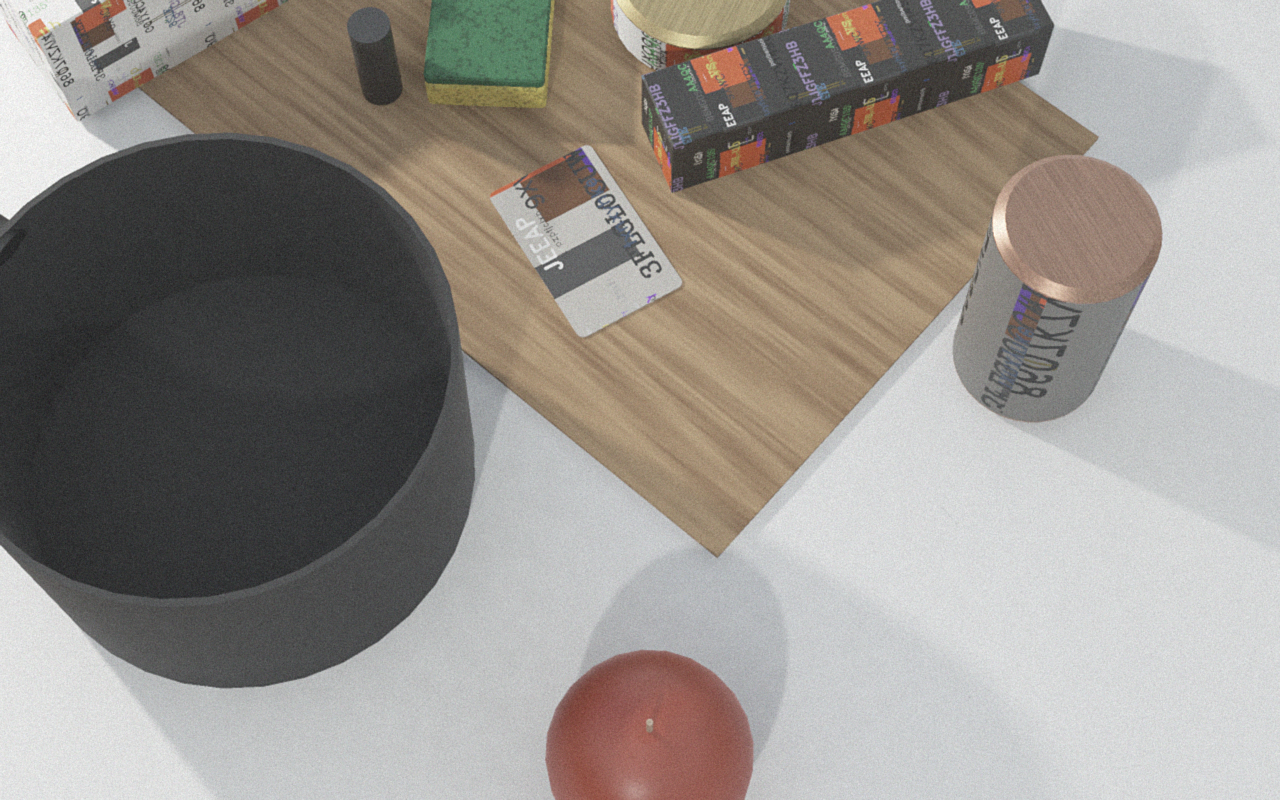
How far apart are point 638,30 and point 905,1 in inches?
4.84

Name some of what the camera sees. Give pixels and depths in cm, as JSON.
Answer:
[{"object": "can", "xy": [1054, 286], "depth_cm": 76.4}, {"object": "pot", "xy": [229, 407], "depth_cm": 87.3}]

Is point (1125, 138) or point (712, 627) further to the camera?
point (1125, 138)

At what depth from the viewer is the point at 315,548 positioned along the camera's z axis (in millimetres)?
845

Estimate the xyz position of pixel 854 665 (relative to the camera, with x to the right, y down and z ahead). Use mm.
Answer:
(89, 110, 827)

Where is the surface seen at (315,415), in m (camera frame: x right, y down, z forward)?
(-0.142, 0.007, 0.871)

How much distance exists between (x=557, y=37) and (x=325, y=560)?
0.334 m

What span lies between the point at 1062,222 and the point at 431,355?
11.13 inches

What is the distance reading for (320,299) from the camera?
2.934 ft

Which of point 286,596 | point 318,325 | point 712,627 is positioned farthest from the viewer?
point 318,325

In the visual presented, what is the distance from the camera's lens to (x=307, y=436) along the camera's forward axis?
2.844ft

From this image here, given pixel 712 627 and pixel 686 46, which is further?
pixel 686 46

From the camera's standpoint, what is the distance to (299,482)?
33.77 inches

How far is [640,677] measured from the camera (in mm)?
754

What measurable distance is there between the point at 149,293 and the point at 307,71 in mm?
138

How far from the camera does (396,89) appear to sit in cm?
93.3

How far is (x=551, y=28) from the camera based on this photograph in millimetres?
948

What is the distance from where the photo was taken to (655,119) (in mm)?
898
